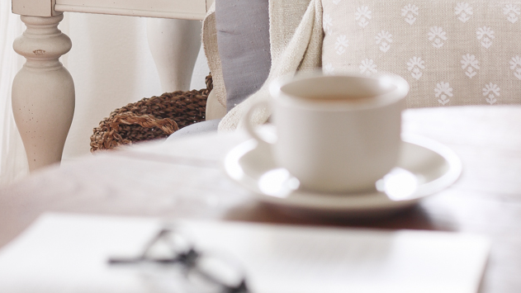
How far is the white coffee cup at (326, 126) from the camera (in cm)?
153.8
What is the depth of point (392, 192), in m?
1.617
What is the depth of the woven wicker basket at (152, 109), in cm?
335.5
